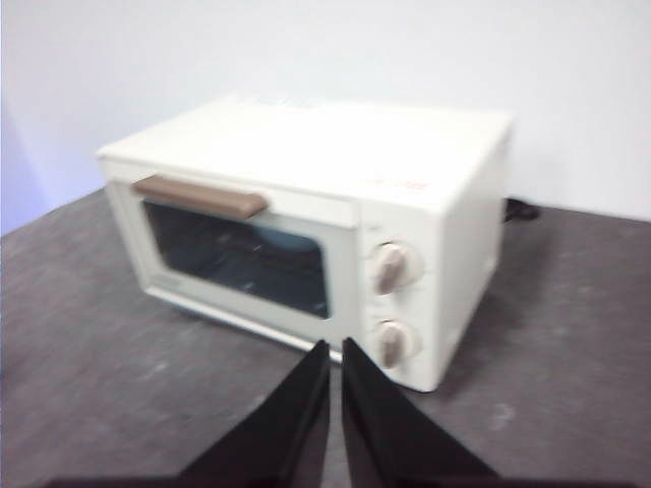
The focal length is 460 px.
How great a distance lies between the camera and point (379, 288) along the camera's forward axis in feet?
1.080

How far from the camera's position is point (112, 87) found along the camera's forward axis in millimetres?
999

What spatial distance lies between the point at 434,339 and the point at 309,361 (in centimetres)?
26.8

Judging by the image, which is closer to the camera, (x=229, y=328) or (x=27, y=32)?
(x=229, y=328)

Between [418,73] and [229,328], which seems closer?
[229,328]

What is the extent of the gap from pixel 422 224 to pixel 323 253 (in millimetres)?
96

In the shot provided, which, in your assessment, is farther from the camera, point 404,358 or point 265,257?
point 265,257

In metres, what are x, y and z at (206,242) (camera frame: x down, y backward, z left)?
(0.000, -0.455, 0.126)

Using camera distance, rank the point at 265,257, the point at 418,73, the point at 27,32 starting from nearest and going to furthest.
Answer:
the point at 265,257, the point at 418,73, the point at 27,32

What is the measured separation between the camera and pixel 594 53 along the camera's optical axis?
56.7 centimetres

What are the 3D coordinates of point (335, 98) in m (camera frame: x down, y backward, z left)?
(-0.241, -0.766, -0.002)

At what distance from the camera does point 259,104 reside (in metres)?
0.546

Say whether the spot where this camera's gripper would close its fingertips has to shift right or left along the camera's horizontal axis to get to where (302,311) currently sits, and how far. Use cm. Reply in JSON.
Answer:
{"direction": "left", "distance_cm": 3.0}

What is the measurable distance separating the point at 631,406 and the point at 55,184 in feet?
4.614

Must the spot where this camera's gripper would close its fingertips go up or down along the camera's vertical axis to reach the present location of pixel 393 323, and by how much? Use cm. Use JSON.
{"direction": "down", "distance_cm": 3.5}

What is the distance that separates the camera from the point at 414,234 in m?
0.313

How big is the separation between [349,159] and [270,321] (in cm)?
18.8

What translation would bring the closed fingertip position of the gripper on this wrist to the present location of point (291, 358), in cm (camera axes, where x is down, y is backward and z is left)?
(9.0, -35.1, 4.5)

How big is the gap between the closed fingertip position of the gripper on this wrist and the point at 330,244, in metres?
0.240

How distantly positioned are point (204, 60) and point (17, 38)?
57.6 cm

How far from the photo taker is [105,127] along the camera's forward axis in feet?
3.553

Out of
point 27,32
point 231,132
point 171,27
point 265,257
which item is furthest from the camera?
point 27,32

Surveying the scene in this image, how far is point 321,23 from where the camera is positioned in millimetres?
710

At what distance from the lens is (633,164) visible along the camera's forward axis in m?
0.611

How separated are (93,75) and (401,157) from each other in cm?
91.2

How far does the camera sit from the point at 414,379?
0.389 m

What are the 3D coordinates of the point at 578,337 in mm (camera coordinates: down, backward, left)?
(95, -464, -246)
